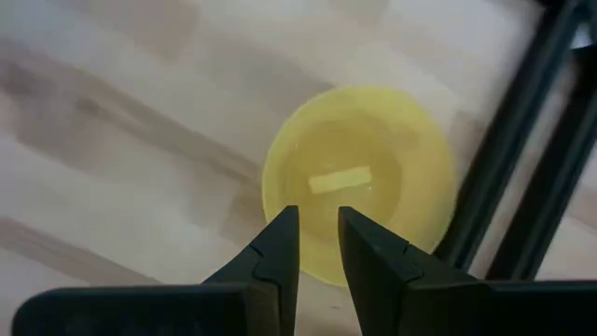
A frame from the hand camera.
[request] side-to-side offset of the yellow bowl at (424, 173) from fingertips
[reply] 81 mm to the right.
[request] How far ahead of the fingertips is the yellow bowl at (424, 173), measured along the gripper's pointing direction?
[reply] 109 mm.
